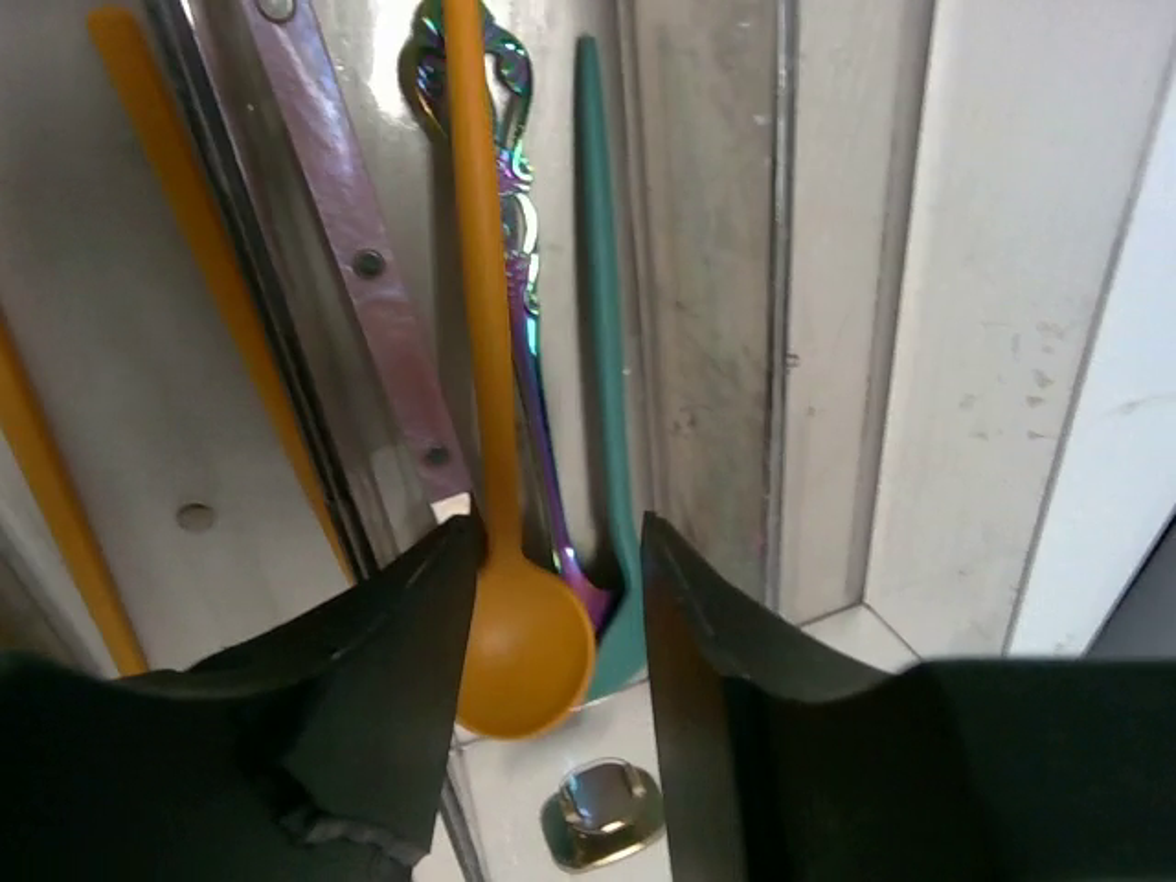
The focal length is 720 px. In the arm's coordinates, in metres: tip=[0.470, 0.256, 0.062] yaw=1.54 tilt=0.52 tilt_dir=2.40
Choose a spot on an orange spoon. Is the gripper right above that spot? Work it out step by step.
Orange spoon: at (533, 644)
Where the gripper would land: (528, 481)
Offset right in the image ~ -0.003 m
Offset up in the image ~ -0.041 m
Image right, in the arm's axes = (cos(yaw), sin(yaw)) = (cos(1.54), sin(1.54)) = (0.031, 1.000)
Image up, in the arm's axes = (-sin(yaw), cos(yaw)) = (-1.000, 0.031)
Move = offset right * image right + offset up * image up = -0.003 * (0.031, 1.000) + (-0.041) * (-1.000, 0.031) = (0.041, -0.004) m
New position = tip + move = (0.470, 0.256) + (0.041, -0.004) = (0.511, 0.252) m
Length of the move = sqrt(0.041**2 + (-0.004)**2) = 0.041 m
Lined up (within 0.02 m)? 0.041 >= 0.02, so no
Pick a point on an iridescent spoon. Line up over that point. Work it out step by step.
Iridescent spoon: at (427, 46)
Where the gripper would land: (528, 481)
Offset right in the image ~ -0.013 m
Offset up in the image ~ 0.089 m
Image right, in the arm's axes = (cos(yaw), sin(yaw)) = (cos(1.54), sin(1.54)) = (0.031, 1.000)
Image up, in the arm's axes = (-sin(yaw), cos(yaw)) = (-1.000, 0.031)
Move = offset right * image right + offset up * image up = -0.013 * (0.031, 1.000) + 0.089 * (-1.000, 0.031) = (-0.089, -0.010) m
New position = tip + move = (0.470, 0.256) + (-0.089, -0.010) = (0.381, 0.246) m
Length of the move = sqrt((-0.089)**2 + (-0.010)**2) = 0.090 m
Lined up already (within 0.02 m)? 0.090 >= 0.02, so no
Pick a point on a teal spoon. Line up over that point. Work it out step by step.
Teal spoon: at (621, 644)
Where the gripper would land: (528, 481)
Offset right in the image ~ 0.025 m
Offset up in the image ~ -0.059 m
Image right, in the arm's axes = (cos(yaw), sin(yaw)) = (cos(1.54), sin(1.54)) = (0.031, 1.000)
Image up, in the arm's axes = (-sin(yaw), cos(yaw)) = (-1.000, 0.031)
Move = offset right * image right + offset up * image up = 0.025 * (0.031, 1.000) + (-0.059) * (-1.000, 0.031) = (0.060, 0.023) m
New position = tip + move = (0.470, 0.256) + (0.060, 0.023) = (0.530, 0.279) m
Length of the move = sqrt(0.060**2 + 0.023**2) = 0.064 m
Lined up already (within 0.02 m)? 0.064 >= 0.02, so no
